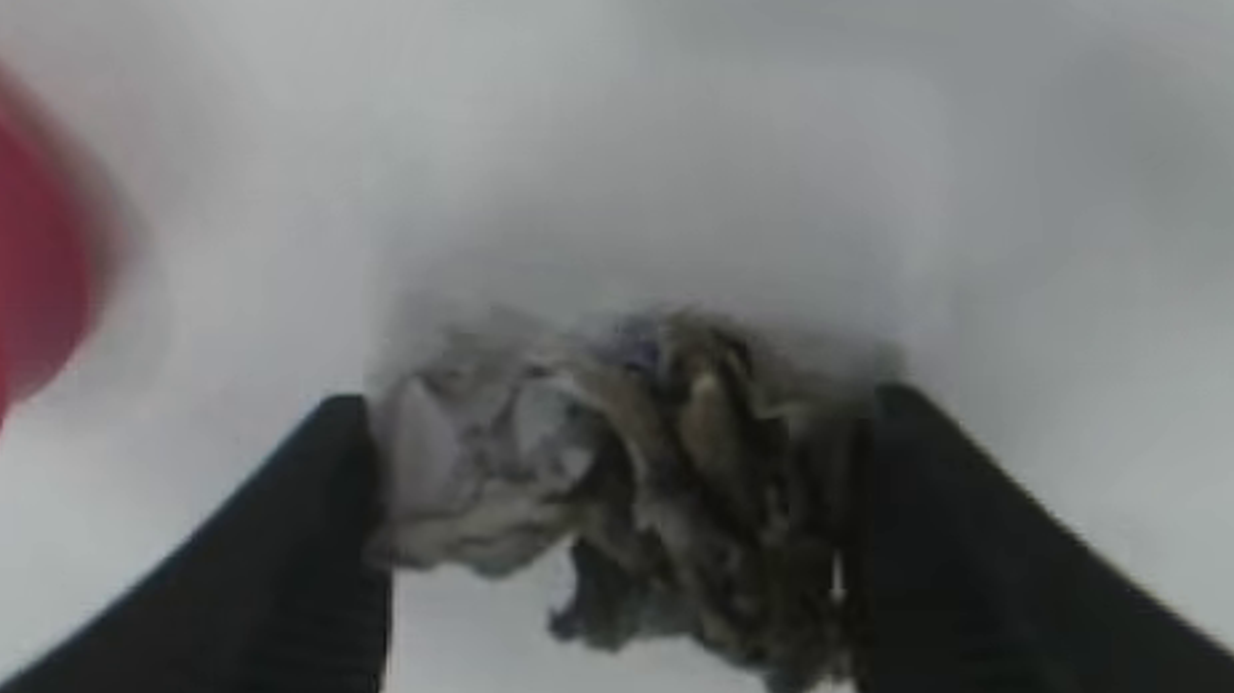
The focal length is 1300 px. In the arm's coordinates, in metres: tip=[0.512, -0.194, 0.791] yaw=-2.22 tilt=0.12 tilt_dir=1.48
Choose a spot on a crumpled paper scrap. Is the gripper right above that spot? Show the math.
Crumpled paper scrap: pixel (619, 502)
Going straight down, the gripper lands at: (611, 430)
Gap right in the picture ≈ 0.002 m
Gap up in the picture ≈ 0.001 m
Picture right, in the arm's axes = (cos(yaw), sin(yaw)) = (cos(-2.22), sin(-2.22)) = (-0.605, -0.797)
Picture up, in the arm's axes = (-sin(yaw), cos(yaw)) = (0.797, -0.605)
Move = gap right * picture right + gap up * picture up = 0.002 * (-0.605, -0.797) + 0.001 * (0.797, -0.605) = (0.000, -0.002) m
New position = tip + move = (0.512, -0.194) + (0.000, -0.002) = (0.512, -0.196) m
Distance to move = sqrt(0.000^2 + (-0.002)^2) = 0.002 m
Lined up (within 0.02 m)? 0.002 < 0.02, so yes
